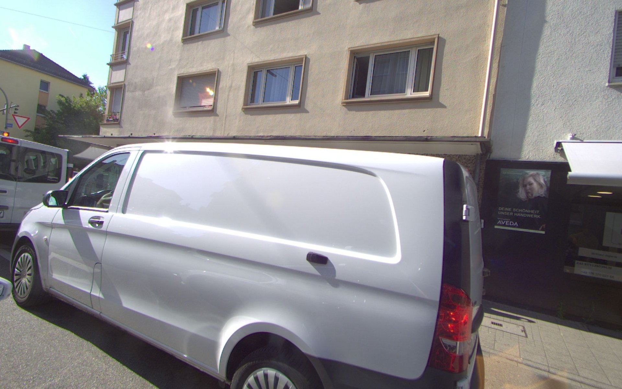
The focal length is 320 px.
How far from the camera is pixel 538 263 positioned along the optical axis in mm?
6191

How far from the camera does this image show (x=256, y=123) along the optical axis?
33.3ft

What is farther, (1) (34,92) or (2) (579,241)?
(1) (34,92)

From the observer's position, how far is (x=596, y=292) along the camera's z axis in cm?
572

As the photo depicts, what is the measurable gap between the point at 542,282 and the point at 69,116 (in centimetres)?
4303

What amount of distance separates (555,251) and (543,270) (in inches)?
15.9

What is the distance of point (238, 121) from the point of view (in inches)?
417

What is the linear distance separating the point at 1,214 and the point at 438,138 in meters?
8.09

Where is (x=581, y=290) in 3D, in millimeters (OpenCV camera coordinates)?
(4884, 1528, 5797)

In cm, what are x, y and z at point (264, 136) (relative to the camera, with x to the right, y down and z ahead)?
(-150, -200, 998)

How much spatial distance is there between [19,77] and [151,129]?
3667 centimetres

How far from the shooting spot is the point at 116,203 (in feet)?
9.27

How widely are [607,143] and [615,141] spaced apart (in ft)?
0.76

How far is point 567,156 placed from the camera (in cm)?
607

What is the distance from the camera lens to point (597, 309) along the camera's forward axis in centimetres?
568

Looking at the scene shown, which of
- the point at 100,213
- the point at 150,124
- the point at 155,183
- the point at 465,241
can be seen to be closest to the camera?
the point at 465,241

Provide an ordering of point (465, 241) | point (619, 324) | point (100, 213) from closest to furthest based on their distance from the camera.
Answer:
point (465, 241), point (100, 213), point (619, 324)

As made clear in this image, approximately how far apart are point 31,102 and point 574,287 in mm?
50462

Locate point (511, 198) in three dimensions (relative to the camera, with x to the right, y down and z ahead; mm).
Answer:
(4033, -88, 6491)

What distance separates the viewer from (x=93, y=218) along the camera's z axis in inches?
115

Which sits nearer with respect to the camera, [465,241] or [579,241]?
[465,241]

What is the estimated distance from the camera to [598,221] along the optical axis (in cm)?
1275
